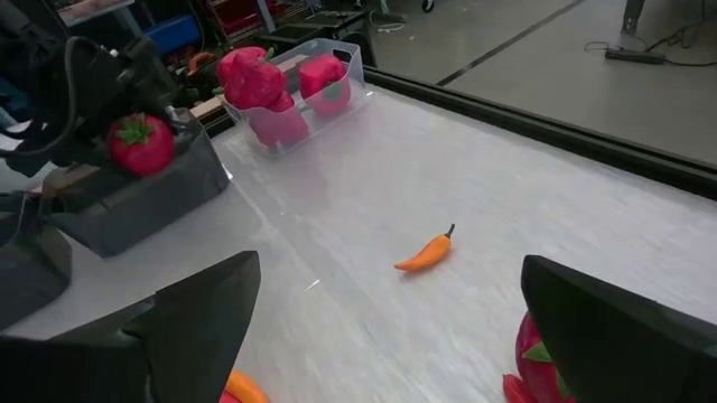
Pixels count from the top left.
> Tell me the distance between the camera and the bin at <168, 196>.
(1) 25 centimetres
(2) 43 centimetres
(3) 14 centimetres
2
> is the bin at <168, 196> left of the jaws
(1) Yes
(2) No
1
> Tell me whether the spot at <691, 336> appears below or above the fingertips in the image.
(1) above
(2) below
2
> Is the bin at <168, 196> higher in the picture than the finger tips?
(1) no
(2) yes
2
